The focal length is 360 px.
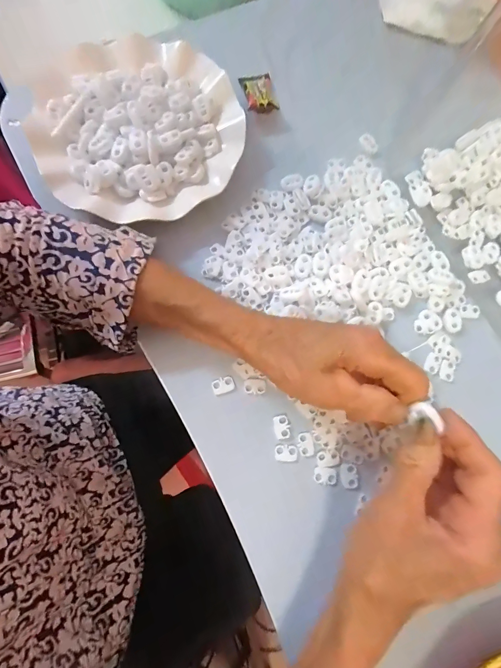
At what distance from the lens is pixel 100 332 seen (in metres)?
0.28

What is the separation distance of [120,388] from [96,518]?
0.603 ft

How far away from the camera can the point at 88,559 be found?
0.31 metres

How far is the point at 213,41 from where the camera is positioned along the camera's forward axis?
1.261 ft

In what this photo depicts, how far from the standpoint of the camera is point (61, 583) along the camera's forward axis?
0.27 metres

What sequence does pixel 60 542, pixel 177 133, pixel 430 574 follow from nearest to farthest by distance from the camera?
pixel 430 574
pixel 60 542
pixel 177 133

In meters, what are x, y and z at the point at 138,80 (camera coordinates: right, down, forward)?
(-0.104, -0.234, 0.329)

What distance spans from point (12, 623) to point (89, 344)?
94.6 cm

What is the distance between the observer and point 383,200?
1.116ft

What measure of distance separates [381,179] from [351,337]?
207 millimetres

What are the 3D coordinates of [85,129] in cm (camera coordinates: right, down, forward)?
(-14.6, -18.1, 31.5)

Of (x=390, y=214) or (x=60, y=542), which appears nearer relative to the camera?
(x=60, y=542)

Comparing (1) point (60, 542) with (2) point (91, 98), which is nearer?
(1) point (60, 542)

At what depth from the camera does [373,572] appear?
7.78 inches

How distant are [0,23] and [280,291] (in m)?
0.71

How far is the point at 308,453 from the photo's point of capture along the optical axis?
0.29m

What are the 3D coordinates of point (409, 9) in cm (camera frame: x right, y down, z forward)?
(17.8, -36.1, 39.6)

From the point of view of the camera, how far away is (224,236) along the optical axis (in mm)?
325

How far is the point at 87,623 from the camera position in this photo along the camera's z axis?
0.29 m

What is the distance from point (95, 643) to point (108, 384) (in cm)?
29.1

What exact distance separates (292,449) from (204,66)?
14.13 inches

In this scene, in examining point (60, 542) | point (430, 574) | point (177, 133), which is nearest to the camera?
point (430, 574)

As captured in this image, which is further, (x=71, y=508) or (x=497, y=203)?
(x=497, y=203)
